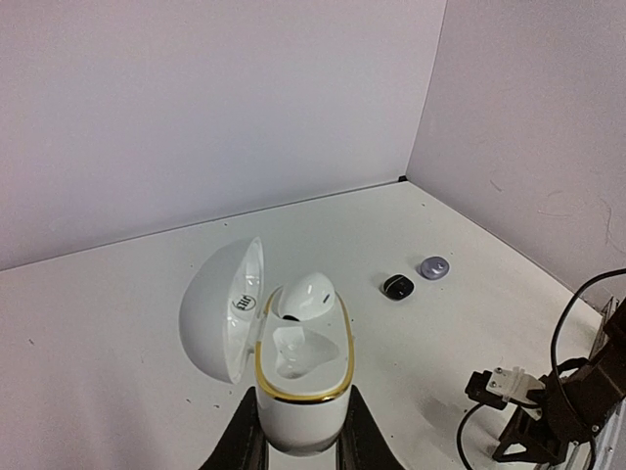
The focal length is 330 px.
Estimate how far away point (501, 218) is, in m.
0.819
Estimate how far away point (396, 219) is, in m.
0.792
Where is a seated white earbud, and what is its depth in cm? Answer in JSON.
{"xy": [308, 295], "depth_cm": 8.6}
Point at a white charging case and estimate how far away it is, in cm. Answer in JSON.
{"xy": [294, 426], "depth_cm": 6.4}
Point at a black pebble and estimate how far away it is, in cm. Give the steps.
Position in the image: (396, 286)
Opposite edges: (388, 278), (406, 296)
Span in the image = √((406 − 388)² + (296 − 278)²) = 25 px
Physical span ≈ 4.5 cm
Distance from the camera = focal length × physical span ÷ span in the image = 330 × 4.5 ÷ 25 = 59.4 cm
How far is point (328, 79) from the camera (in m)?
0.684
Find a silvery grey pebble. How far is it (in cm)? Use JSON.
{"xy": [432, 267], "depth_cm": 61.0}
